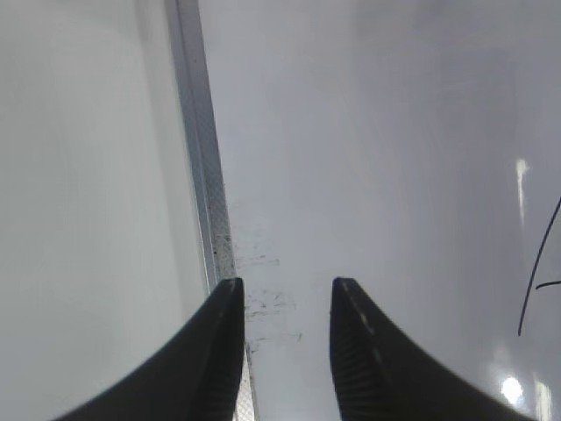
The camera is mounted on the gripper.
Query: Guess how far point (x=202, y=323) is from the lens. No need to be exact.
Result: around 0.09 metres
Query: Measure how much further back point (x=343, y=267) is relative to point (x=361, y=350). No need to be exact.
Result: around 0.18 metres
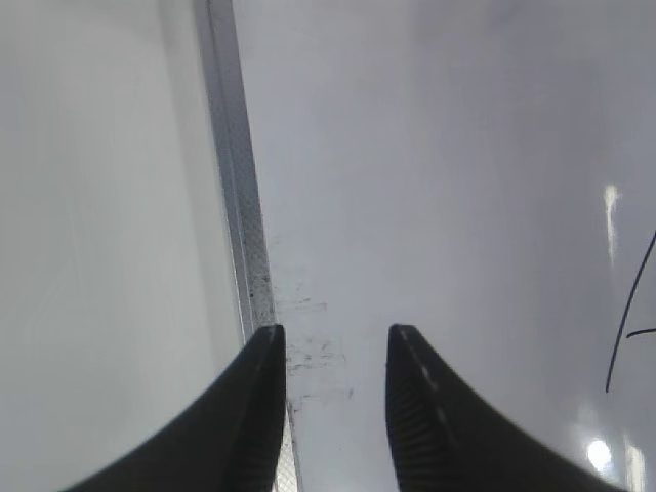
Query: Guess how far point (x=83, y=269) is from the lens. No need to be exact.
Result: around 0.23 metres
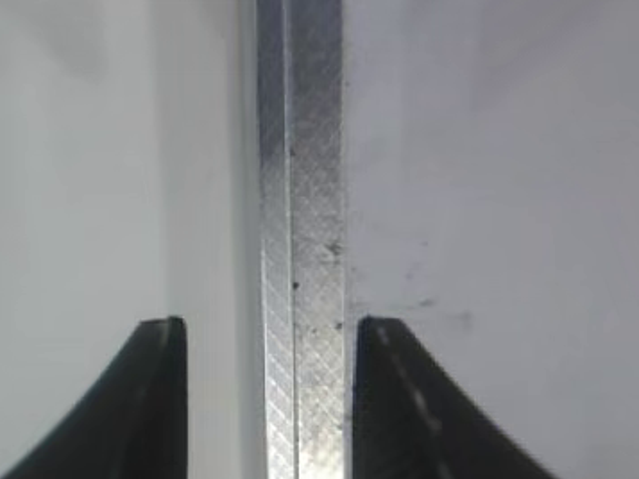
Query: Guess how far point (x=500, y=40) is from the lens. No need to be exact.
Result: around 0.16 metres
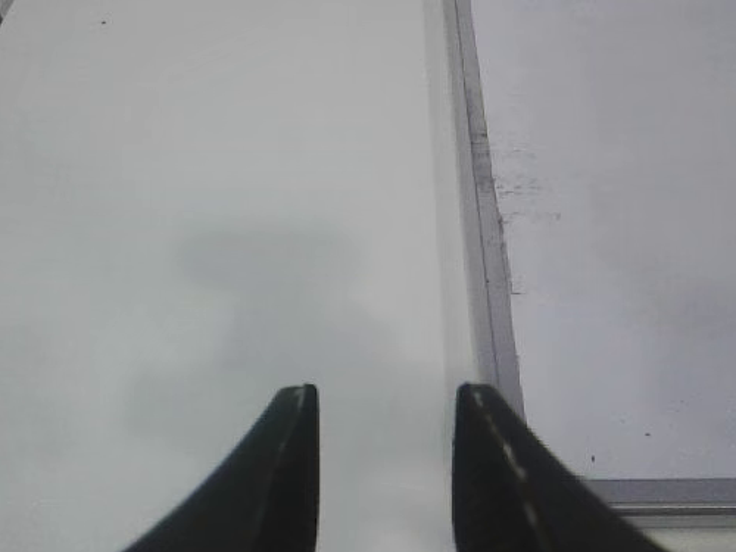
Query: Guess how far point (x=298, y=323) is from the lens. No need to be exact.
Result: around 0.38 metres
